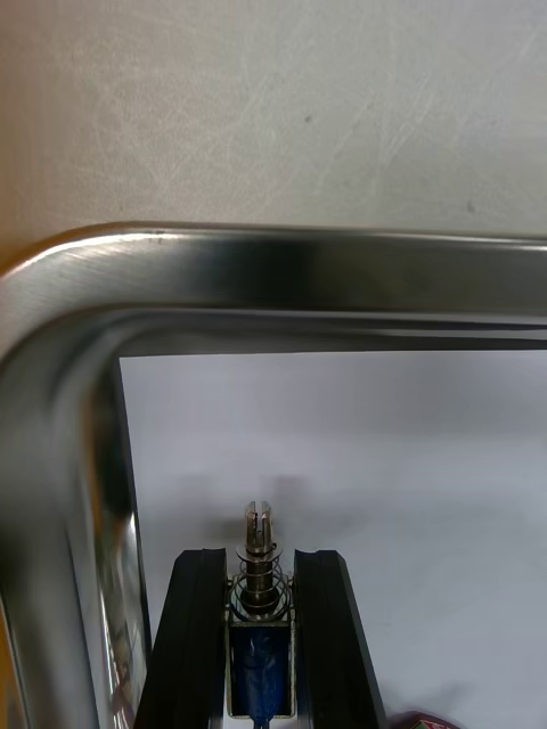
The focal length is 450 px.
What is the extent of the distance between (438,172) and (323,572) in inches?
3.39

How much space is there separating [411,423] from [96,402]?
0.071 metres

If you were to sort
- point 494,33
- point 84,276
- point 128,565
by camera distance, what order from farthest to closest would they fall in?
point 128,565 > point 494,33 > point 84,276

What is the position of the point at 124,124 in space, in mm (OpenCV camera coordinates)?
(-26, -44, 85)

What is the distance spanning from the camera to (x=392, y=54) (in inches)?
3.30

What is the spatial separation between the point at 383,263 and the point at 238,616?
77 millimetres

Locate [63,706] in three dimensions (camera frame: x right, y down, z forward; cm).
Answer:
(-4.6, 8.1, 10.2)

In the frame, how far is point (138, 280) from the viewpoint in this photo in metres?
0.064

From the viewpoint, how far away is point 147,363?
9.7cm

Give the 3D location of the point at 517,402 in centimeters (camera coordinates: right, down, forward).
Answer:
(6.0, 1.2, 10.5)

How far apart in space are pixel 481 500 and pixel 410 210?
7.4cm

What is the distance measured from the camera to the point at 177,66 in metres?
0.083

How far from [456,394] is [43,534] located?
9.4 centimetres

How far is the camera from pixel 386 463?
10.8cm

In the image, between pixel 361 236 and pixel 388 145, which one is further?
pixel 388 145

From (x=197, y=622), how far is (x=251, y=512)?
0.027 meters

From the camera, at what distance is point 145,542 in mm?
111

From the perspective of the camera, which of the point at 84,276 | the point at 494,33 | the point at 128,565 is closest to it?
the point at 84,276

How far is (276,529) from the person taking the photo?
0.368 ft

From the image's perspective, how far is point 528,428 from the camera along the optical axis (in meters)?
0.107

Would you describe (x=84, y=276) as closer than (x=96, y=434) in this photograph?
Yes

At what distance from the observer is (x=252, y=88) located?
0.277 feet

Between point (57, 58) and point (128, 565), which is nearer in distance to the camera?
point (57, 58)
